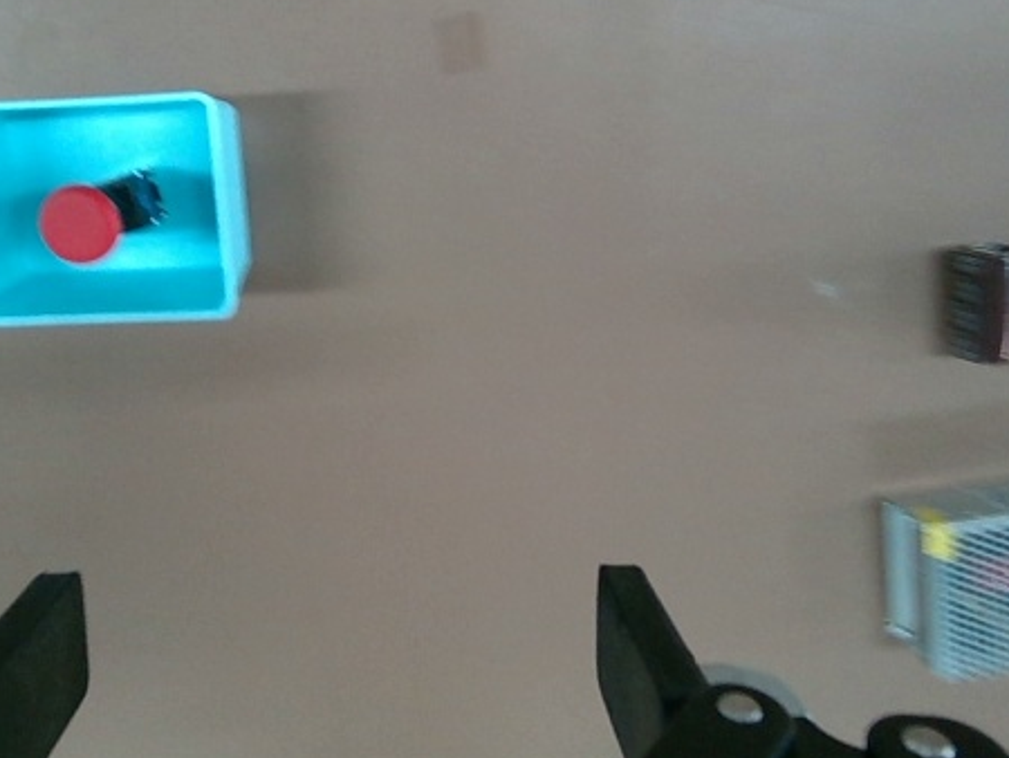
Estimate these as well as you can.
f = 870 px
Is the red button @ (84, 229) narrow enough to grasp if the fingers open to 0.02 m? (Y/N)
N
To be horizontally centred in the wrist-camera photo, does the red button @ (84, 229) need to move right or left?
right
